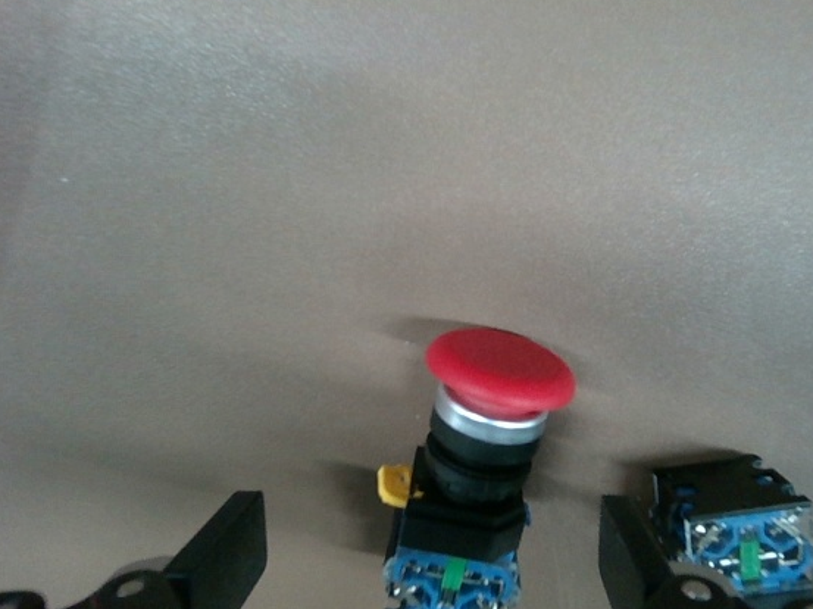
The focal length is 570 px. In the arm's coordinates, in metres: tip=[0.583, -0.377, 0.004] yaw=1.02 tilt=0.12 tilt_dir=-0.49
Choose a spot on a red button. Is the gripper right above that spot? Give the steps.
Red button: pixel (505, 377)
Where the gripper would land: (433, 529)
Gap right in the image ≈ 0.019 m
Gap up in the image ≈ 0.051 m
Image right, in the arm's axes = (cos(yaw), sin(yaw)) = (cos(1.02), sin(1.02)) = (0.523, 0.852)
Image up, in the arm's axes = (-sin(yaw), cos(yaw)) = (-0.852, 0.523)
Move = gap right · image right + gap up · image up = 0.019 · (0.523, 0.852) + 0.051 · (-0.852, 0.523) = (-0.034, 0.043) m
Goal = tip + move = (0.583, -0.377) + (-0.034, 0.043) = (0.549, -0.334) m
Length of the move = √((-0.034)² + 0.043²) = 0.055 m
Lined up (within 0.02 m)? 0.055 ≥ 0.02, so no
